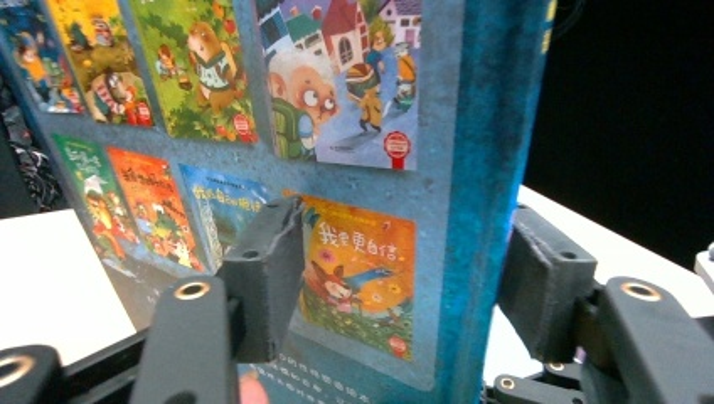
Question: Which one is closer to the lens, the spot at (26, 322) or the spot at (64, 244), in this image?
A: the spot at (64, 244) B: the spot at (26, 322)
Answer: B

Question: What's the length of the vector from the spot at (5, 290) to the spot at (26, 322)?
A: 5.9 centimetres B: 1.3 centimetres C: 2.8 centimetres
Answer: A

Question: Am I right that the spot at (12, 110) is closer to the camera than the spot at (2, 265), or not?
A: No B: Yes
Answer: A

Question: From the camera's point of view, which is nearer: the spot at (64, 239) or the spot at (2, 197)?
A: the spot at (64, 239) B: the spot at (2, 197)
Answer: A

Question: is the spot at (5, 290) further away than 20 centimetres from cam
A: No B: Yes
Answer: B

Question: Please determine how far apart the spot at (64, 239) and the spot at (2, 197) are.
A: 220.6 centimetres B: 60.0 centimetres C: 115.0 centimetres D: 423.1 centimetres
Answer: C

